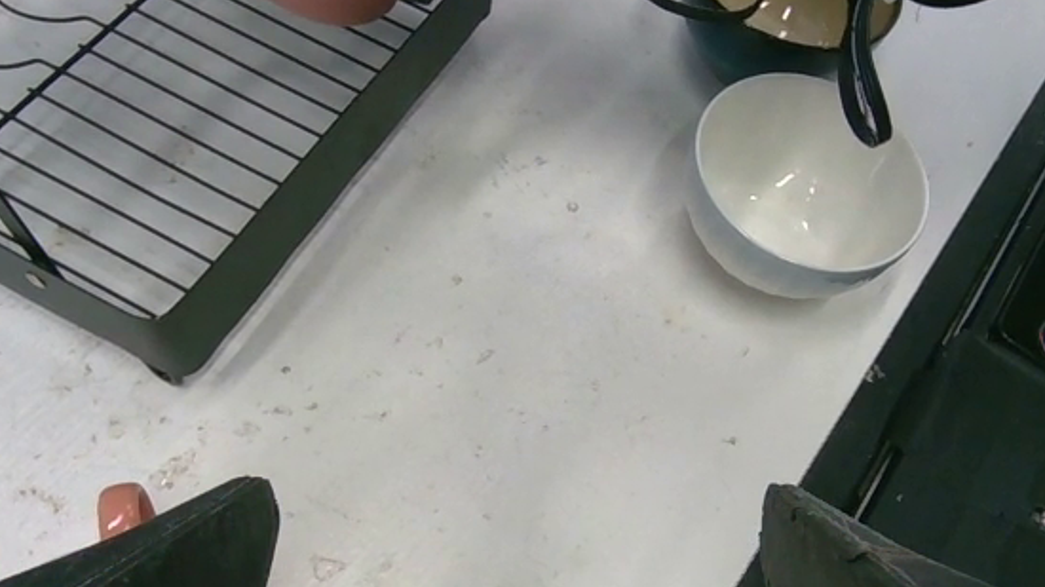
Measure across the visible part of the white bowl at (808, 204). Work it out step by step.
Physical size ≈ 11.5 cm
Opposite edges: (702, 117), (889, 263)
Size in the image = √((889 − 702)² + (263 − 117)²) = 237 px
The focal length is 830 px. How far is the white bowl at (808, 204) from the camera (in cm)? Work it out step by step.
Distance from the camera = focal length × physical size / size in the image = 830 × 11.5 / 237 = 40.3 cm
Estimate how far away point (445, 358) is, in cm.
39.3
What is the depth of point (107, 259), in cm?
38.8
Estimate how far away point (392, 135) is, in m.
0.442
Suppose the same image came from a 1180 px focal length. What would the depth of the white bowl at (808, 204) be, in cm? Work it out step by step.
Distance from the camera = focal length × physical size / size in the image = 1180 × 11.5 / 237 = 57.3 cm
